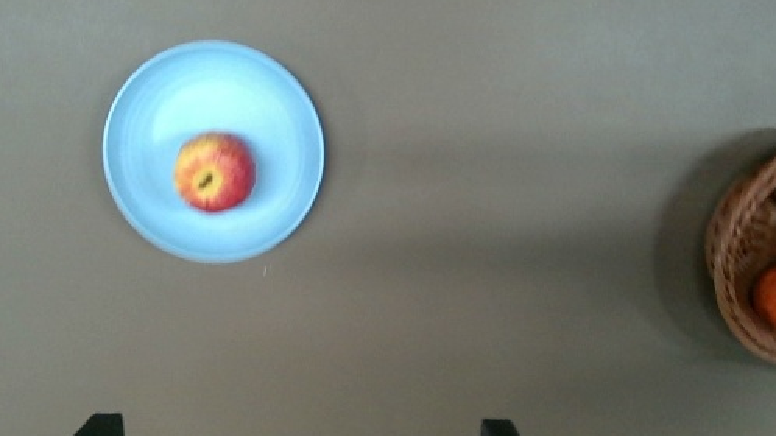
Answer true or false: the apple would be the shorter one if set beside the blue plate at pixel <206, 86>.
true
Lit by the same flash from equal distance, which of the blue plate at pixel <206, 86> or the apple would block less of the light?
the apple
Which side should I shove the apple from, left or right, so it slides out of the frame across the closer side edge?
right
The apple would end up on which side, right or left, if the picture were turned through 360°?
left
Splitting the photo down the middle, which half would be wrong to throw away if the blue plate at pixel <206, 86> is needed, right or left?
left
